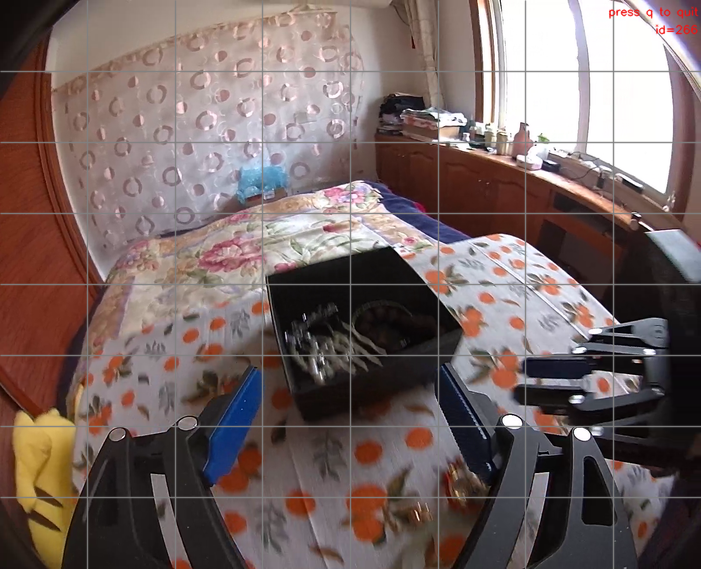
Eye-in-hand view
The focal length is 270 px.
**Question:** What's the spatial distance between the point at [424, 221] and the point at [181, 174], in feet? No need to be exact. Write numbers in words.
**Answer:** five feet

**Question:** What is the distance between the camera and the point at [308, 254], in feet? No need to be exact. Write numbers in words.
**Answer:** three feet

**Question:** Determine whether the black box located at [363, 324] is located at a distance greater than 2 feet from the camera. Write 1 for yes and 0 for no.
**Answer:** 0

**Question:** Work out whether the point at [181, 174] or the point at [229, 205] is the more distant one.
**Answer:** the point at [229, 205]

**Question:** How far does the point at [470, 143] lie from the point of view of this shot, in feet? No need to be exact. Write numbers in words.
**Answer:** five feet

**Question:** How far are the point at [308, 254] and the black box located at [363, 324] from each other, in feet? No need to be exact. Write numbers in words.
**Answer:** two feet

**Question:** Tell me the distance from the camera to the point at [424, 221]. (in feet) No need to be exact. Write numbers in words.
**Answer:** four feet

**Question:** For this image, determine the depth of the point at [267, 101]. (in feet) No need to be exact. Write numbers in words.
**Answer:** five feet

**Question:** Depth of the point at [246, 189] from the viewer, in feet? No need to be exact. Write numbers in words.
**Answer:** six feet

